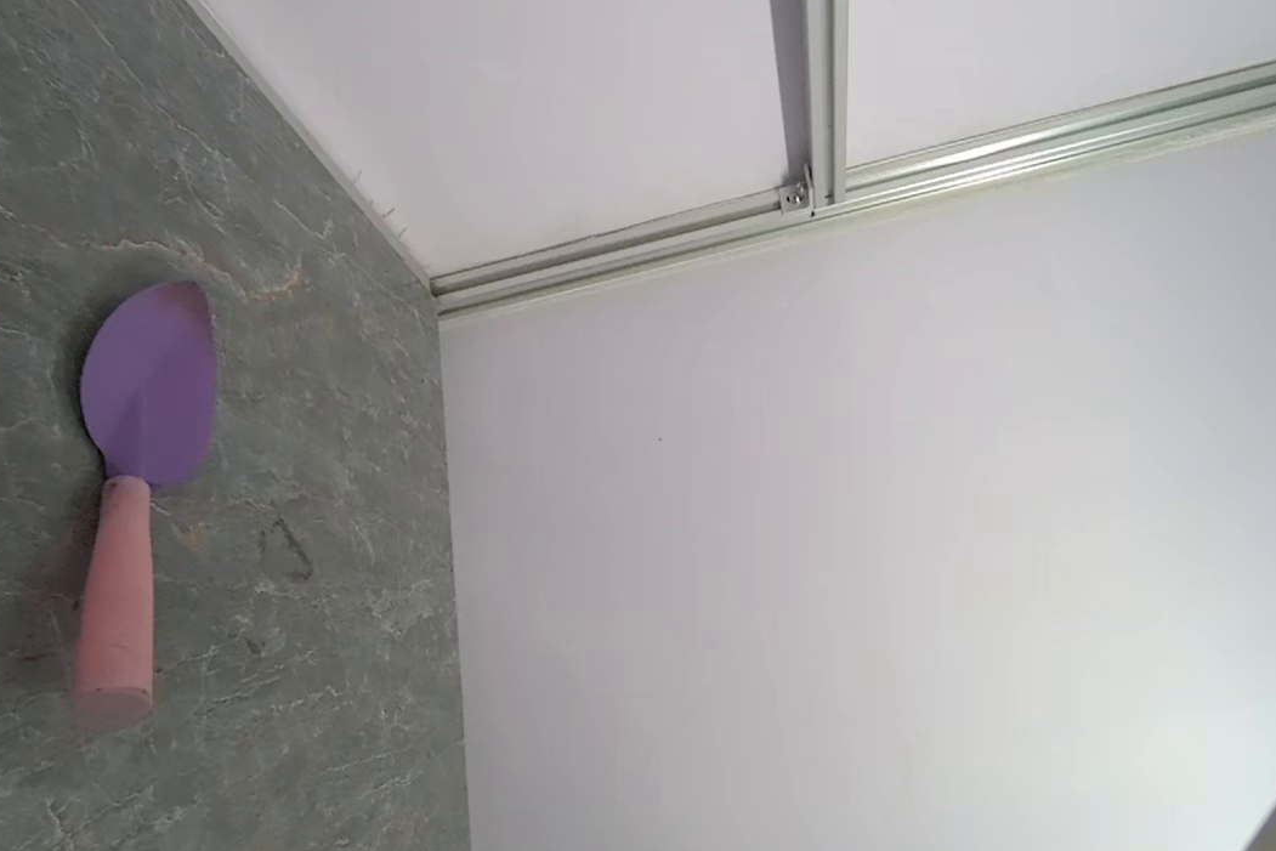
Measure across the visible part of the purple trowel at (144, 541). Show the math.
True size ~ 19.2 cm
Edges: (140, 717), (150, 287)
Size in the image = sqrt((150 - 140)**2 + (717 - 287)**2) = 430 px
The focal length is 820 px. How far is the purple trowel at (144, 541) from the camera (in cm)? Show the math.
Distance from the camera = focal length * true size / size in the image = 820 * 19.2 / 430 = 36.6 cm
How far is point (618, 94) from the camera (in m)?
0.655
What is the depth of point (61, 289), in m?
0.355
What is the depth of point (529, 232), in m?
0.791
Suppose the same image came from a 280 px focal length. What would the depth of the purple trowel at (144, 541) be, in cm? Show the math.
Distance from the camera = focal length * true size / size in the image = 280 * 19.2 / 430 = 12.5 cm
